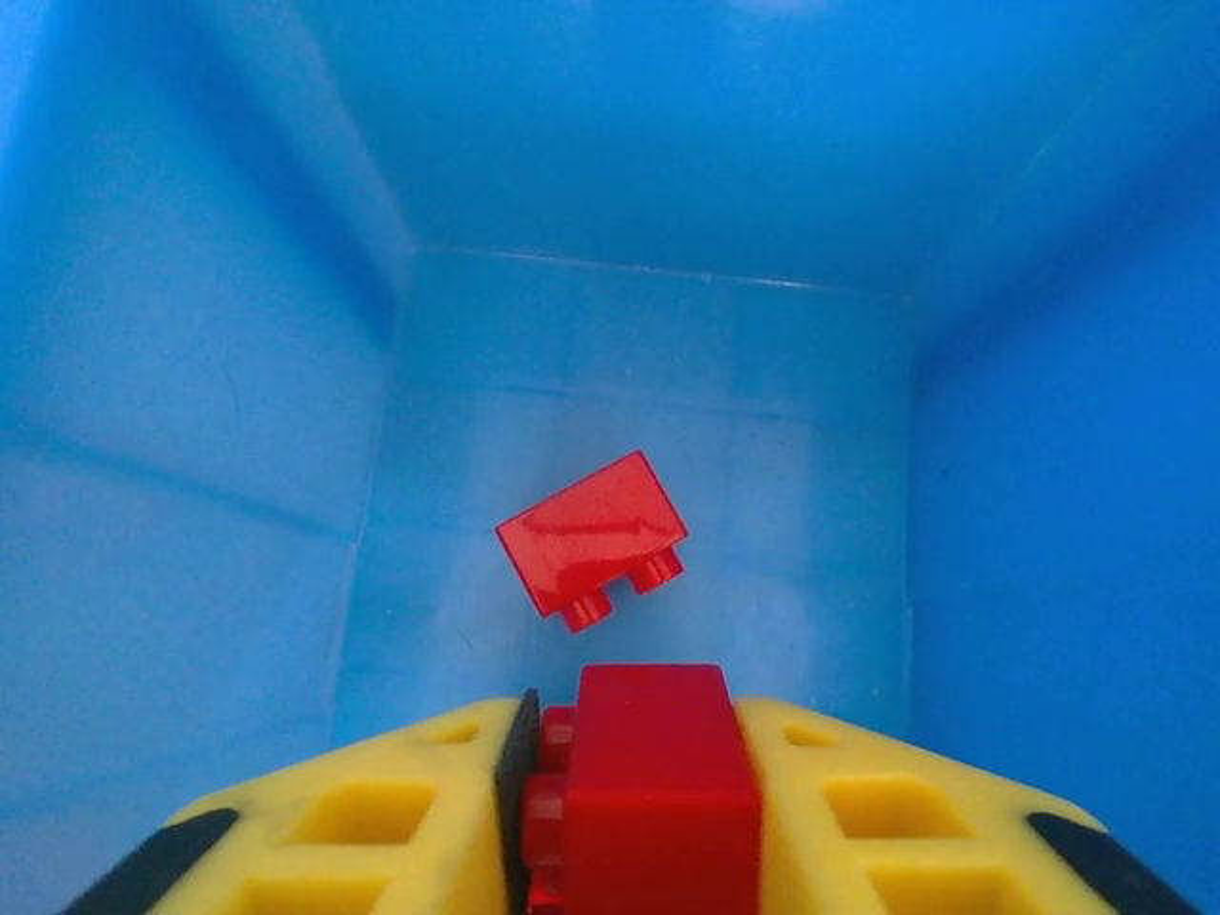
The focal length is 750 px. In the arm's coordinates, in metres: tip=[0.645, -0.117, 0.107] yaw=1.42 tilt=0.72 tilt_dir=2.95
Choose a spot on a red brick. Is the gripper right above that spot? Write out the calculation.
Red brick: pixel (649, 765)
Going straight down, the gripper lands at: (629, 740)
Offset right in the image ≈ 0.001 m
Offset up in the image ≈ -0.001 m
Image right, in the arm's axes = (cos(yaw), sin(yaw)) = (cos(1.42), sin(1.42)) = (0.150, 0.989)
Image up, in the arm's axes = (-sin(yaw), cos(yaw)) = (-0.989, 0.150)
Move = offset right * image right + offset up * image up = 0.001 * (0.150, 0.989) + (-0.001) * (-0.989, 0.150) = (0.001, 0.001) m
Goal = tip + move = (0.645, -0.117) + (0.001, 0.001) = (0.646, -0.116) m
Length of the move = sqrt(0.001^2 + 0.001^2) = 0.001 m
Lined up (within 0.02 m)? 0.001 < 0.02, so yes
